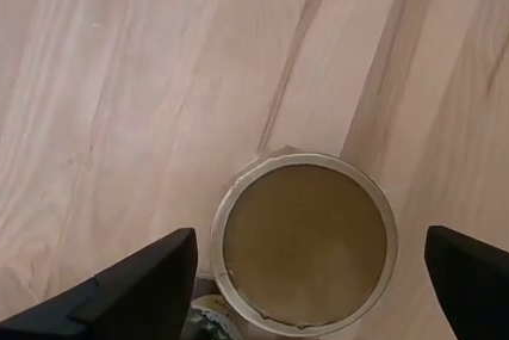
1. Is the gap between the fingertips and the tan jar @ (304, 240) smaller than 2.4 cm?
yep
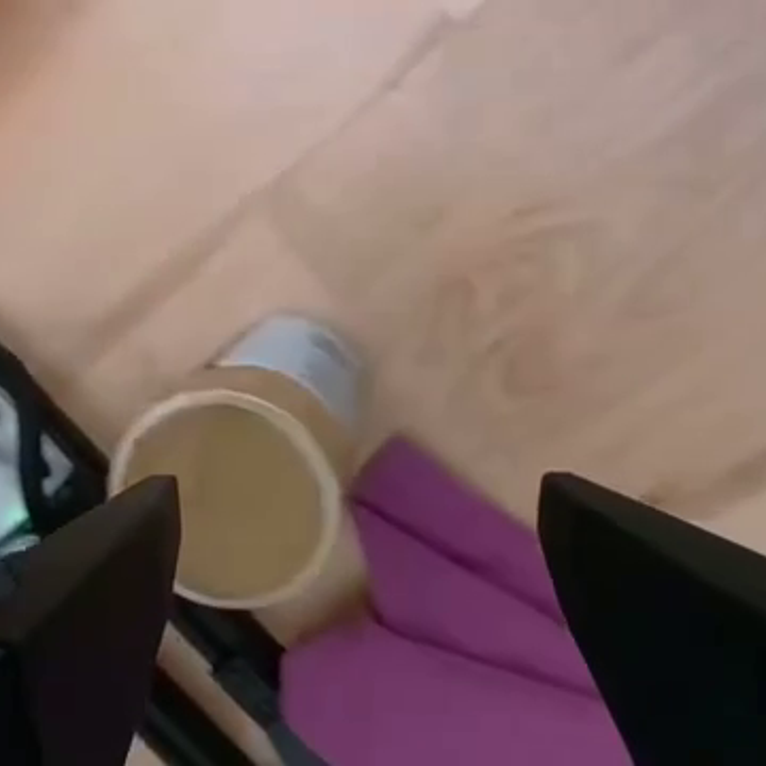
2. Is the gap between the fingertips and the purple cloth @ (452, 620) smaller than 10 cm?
nope
